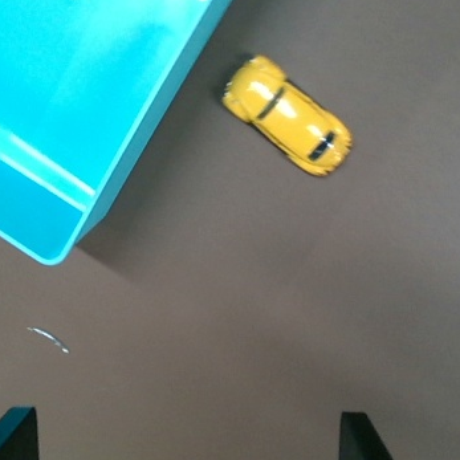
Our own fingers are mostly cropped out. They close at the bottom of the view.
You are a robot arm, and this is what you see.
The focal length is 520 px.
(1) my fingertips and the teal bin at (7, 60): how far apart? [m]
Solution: 0.378
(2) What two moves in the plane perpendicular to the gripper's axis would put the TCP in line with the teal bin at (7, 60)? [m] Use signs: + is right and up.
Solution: [-0.169, 0.193]
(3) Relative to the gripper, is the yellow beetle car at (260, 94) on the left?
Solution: No.
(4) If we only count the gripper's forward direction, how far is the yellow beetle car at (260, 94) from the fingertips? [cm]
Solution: 23.2
